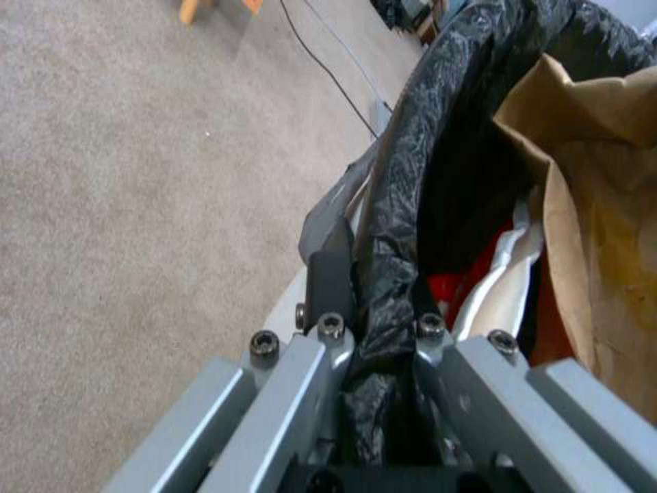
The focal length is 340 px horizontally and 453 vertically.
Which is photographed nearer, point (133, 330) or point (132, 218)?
point (133, 330)

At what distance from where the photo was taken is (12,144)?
477mm

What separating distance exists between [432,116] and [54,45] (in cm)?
74.7

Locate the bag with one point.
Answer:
[609,226]

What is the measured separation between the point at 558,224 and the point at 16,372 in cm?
53.3

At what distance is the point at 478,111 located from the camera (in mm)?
152

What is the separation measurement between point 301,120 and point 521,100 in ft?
3.215

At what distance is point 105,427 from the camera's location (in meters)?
0.411

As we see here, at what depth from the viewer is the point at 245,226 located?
717 mm

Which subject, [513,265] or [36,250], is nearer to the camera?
[513,265]

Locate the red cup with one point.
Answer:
(472,274)

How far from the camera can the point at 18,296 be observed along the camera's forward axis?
0.409 meters

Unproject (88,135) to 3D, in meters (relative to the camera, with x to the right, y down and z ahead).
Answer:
(-0.412, -0.142, 0.561)

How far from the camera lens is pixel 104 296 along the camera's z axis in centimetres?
47.4

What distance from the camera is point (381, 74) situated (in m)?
1.955

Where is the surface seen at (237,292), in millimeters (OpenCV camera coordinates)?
(-175, 66, 631)

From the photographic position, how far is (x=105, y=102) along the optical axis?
2.005 ft

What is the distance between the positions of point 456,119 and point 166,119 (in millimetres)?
696

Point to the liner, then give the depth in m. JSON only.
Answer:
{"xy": [404, 206], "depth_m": 0.115}

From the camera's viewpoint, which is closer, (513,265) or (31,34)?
(513,265)
